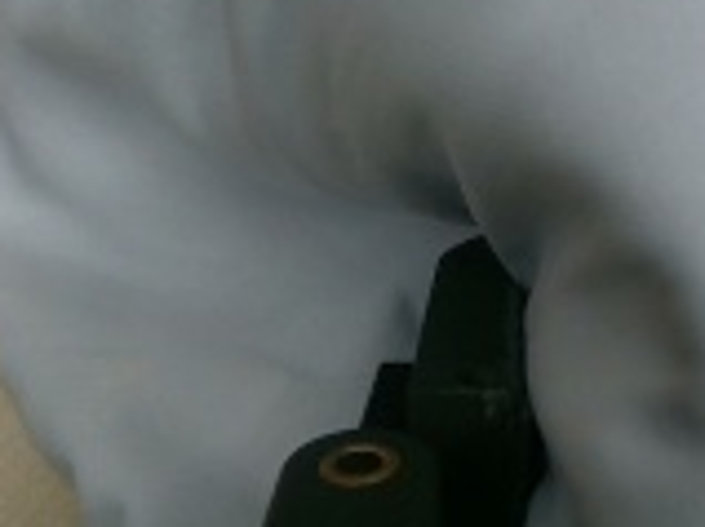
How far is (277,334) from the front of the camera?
120 millimetres

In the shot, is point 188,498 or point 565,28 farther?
point 188,498

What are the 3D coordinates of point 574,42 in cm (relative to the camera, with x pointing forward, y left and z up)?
(7.4, -1.7, 1.8)

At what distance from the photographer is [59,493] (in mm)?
129

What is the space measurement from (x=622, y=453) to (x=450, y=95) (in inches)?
1.35

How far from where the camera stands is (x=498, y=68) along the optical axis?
0.079 meters

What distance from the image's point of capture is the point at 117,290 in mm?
125

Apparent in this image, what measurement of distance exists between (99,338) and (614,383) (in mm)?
70

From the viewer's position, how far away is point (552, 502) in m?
0.077

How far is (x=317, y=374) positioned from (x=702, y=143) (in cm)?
6.3

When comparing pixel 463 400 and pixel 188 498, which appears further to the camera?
pixel 188 498

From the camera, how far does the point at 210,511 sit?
0.112 meters

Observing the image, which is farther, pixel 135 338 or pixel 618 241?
pixel 135 338

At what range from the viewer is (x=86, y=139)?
0.421 ft

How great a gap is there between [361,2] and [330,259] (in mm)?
36

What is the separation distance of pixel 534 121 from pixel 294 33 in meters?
0.034

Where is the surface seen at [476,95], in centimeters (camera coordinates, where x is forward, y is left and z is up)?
(8.1, -1.1, 1.4)

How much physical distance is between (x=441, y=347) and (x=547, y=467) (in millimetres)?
13

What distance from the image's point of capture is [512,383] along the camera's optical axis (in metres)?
0.078

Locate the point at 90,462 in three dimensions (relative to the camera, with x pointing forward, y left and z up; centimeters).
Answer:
(11.7, 2.9, -2.3)

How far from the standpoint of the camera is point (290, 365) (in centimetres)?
11.9
